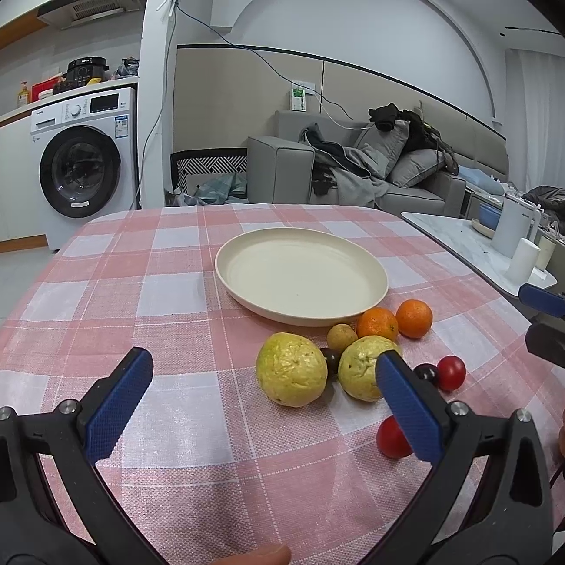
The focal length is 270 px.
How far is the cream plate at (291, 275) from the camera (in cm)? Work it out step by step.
Physical span ≈ 19.1 cm
Opposite edges: (215, 265), (387, 289)
Span in the image = √((387 − 215)² + (289 − 265)²) = 174 px
Distance = focal length × physical span ÷ span in the image = 270 × 19.1 ÷ 174 = 29.6 cm
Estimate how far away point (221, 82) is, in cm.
142.7
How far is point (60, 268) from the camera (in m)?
0.30
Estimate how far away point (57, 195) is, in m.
1.02
